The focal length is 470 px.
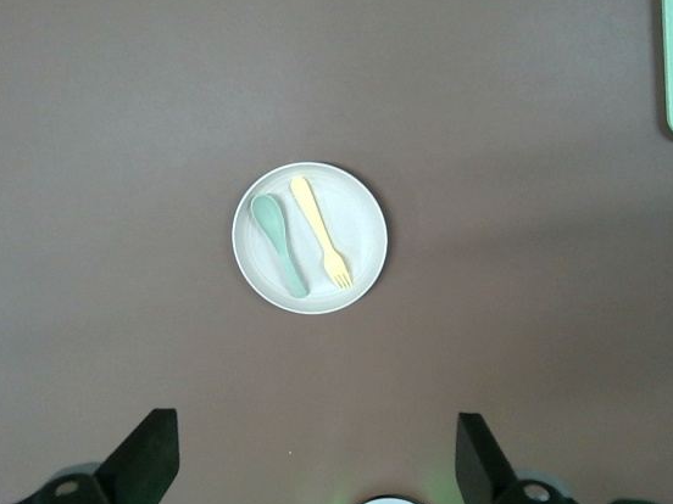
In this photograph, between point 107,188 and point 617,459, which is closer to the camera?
point 107,188

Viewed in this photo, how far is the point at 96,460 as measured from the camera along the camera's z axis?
2.355 feet

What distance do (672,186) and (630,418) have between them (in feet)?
1.065

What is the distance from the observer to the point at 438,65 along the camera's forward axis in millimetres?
561

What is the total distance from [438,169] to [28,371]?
0.648m

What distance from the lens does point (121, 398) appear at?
691 millimetres

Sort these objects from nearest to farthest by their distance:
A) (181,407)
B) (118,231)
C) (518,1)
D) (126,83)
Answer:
(518,1) → (126,83) → (118,231) → (181,407)

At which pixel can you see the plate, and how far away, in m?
(309,236), 0.620 m

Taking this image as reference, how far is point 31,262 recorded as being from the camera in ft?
2.136

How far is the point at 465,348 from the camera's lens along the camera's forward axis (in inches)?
25.20

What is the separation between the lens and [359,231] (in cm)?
61.2

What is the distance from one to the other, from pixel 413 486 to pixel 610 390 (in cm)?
31.4

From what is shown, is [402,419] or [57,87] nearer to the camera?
[57,87]

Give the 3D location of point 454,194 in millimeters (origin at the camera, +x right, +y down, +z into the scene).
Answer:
(149, -73, 594)

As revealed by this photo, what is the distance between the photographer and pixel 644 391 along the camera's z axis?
63.7cm

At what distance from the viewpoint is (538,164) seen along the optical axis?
0.580 meters

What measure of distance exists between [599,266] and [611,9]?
0.306 meters

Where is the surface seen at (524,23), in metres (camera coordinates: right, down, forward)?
(0.219, -0.265, 0.545)
